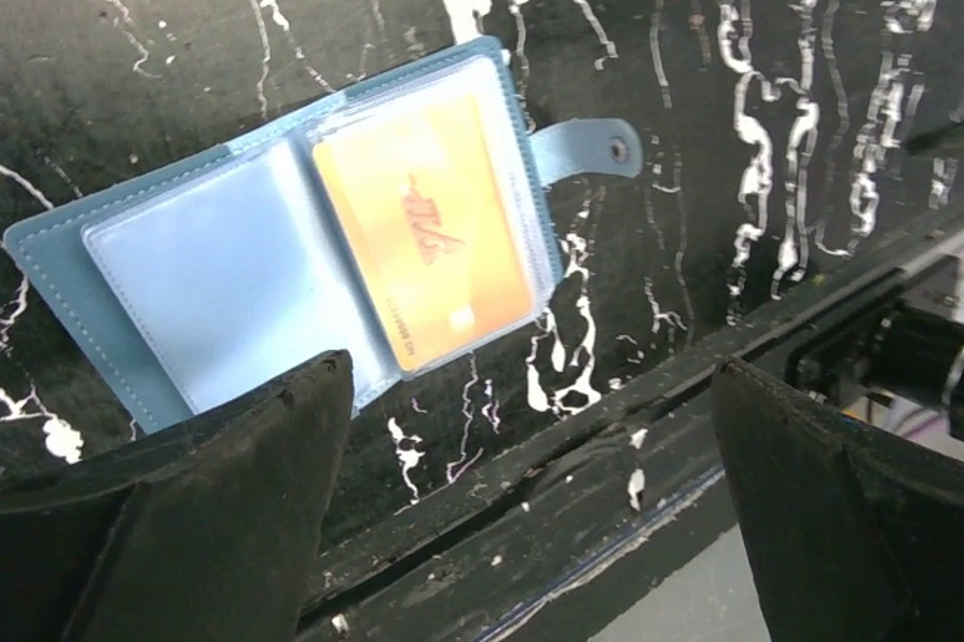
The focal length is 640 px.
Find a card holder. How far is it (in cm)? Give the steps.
Position in the image: (349, 235)
Opposite edges: (87, 357), (634, 133)
Span in the image = sqrt((634 - 87)**2 + (357 - 133)**2) = 591 px
Physical span ~ 18.0 cm
Depth = focal length * physical span / span in the image = 640 * 18.0 / 591 = 19.5 cm
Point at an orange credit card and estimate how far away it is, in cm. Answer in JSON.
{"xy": [405, 168], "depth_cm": 20.3}
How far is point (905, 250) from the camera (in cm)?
45.1
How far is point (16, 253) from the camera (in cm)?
15.8
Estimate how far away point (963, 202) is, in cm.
48.0
